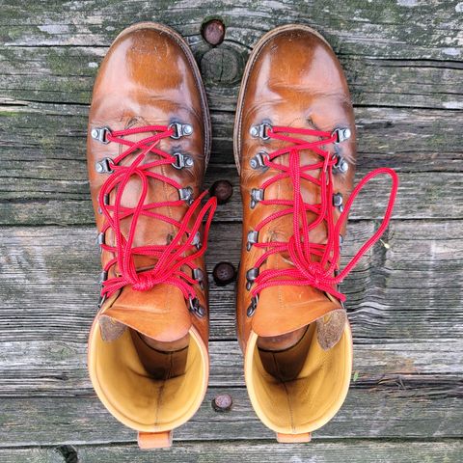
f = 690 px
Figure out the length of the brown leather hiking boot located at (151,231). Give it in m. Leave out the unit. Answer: 0.334
